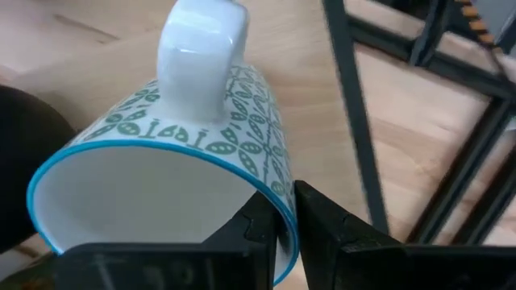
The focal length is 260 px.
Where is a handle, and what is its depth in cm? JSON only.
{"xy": [205, 29], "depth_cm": 7.4}
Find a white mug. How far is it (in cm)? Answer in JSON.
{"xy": [153, 177], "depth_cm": 12.1}
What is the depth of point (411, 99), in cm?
31.8
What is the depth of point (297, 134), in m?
0.183
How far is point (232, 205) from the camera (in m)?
0.128
